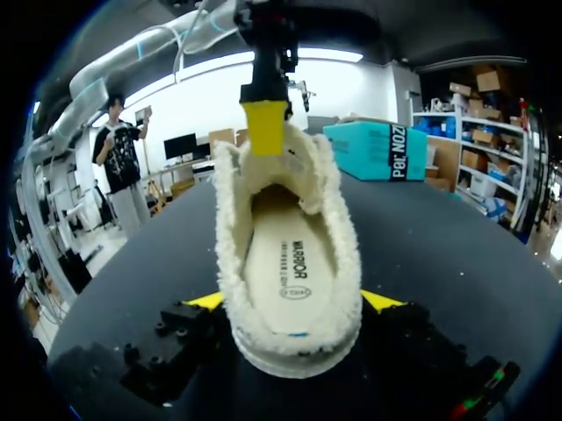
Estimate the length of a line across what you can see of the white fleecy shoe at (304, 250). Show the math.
Physical span ≈ 7.1 cm
Endpoints: (217, 257), (357, 246)
Span in the image = √((357 − 217)² + (257 − 246)²) = 140 px
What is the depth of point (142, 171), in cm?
245.0
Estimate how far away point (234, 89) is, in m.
2.429
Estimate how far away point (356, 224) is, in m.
0.223
